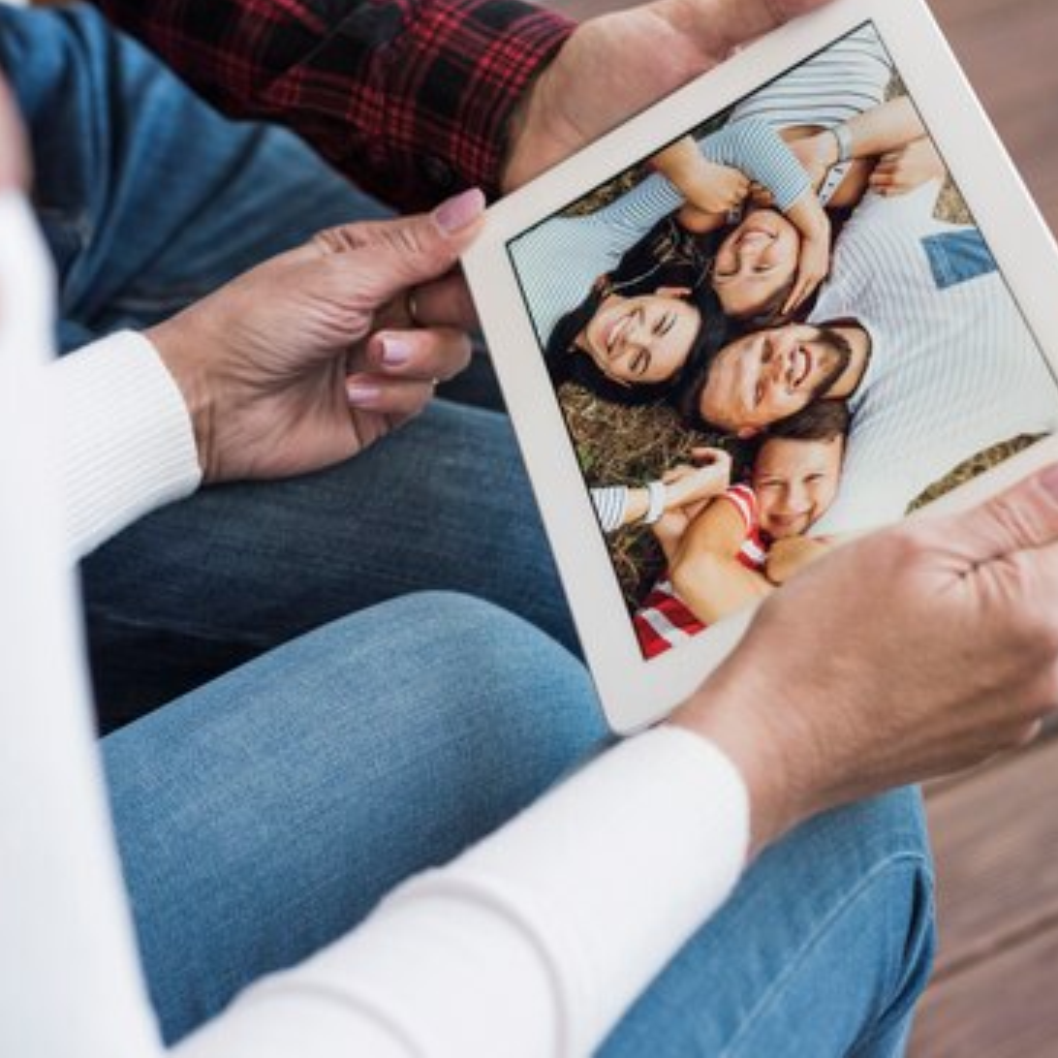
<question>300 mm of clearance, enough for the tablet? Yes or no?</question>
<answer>Yes.</answer>
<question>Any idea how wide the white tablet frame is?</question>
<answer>179 mm.</answer>
